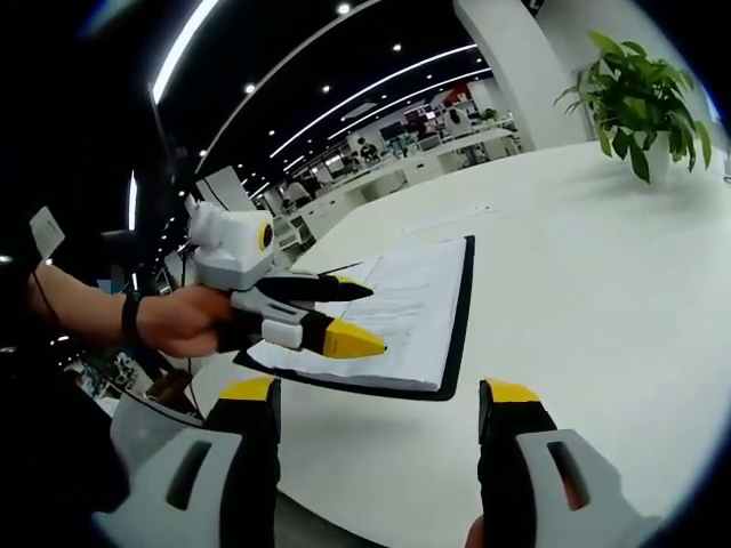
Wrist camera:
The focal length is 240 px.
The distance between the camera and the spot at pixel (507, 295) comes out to 26.4 centimeters.
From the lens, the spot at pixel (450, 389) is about 20.1 centimeters away.
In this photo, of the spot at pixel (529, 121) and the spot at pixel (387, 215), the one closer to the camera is the spot at pixel (387, 215).
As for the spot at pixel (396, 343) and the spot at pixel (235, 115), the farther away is the spot at pixel (235, 115).
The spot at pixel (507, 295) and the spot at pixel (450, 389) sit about 14.0 centimeters from each other.
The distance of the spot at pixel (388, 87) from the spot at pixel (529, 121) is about 479.9 centimeters.
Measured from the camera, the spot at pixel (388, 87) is 487.2 centimeters away.
